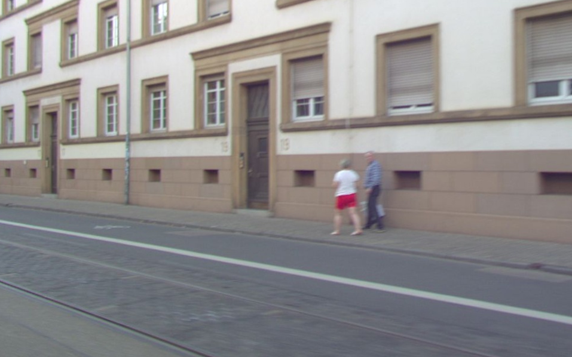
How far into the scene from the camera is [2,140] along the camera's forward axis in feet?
107

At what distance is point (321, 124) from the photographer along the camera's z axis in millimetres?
14546

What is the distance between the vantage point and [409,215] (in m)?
12.6

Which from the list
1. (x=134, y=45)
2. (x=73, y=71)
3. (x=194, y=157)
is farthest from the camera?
(x=73, y=71)

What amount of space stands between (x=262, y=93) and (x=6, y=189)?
64.8ft

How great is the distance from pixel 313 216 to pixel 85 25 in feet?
49.1

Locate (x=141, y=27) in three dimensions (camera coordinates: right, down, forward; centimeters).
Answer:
(-491, -513, 2162)

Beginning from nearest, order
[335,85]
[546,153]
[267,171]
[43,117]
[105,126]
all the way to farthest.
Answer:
[546,153]
[335,85]
[267,171]
[105,126]
[43,117]

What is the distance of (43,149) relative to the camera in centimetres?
2842

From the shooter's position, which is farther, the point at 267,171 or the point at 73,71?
the point at 73,71

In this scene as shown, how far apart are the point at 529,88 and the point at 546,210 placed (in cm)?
225

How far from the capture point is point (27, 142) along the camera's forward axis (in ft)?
98.7

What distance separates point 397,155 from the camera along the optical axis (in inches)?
506

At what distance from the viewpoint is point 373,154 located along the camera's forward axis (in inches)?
494

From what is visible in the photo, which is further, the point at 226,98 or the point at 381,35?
the point at 226,98

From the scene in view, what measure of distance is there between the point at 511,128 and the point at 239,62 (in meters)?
8.78

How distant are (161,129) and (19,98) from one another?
42.4 feet

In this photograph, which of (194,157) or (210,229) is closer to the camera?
(210,229)

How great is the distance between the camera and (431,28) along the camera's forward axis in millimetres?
12084

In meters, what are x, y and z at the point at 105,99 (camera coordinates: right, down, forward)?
(-6.76, -2.98, 24.25)

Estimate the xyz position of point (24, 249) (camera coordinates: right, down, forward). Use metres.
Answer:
(-4.59, 1.21, 11.72)

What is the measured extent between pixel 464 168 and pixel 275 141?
5.94m

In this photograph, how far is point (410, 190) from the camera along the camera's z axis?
12758 millimetres
